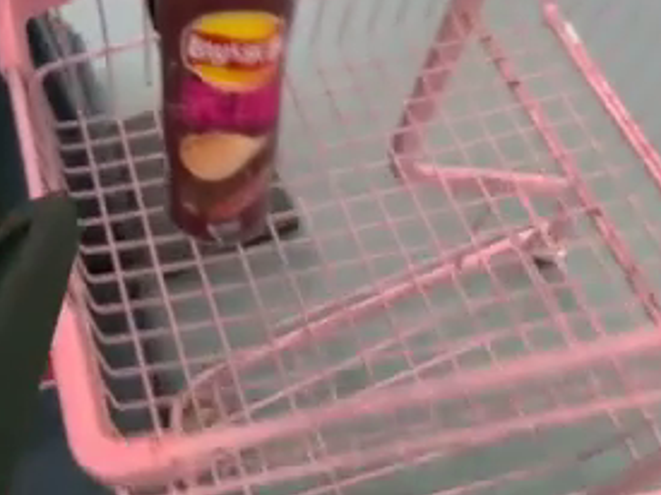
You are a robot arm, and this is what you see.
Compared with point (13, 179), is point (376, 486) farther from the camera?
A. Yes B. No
A.
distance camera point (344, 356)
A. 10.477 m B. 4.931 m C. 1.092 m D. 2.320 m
C.
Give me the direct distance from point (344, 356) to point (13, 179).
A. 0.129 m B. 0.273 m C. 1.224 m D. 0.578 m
D.
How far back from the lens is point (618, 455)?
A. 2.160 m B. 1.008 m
B.
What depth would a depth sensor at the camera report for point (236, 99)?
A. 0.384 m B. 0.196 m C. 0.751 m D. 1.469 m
A.
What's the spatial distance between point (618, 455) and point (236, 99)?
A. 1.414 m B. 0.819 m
B.
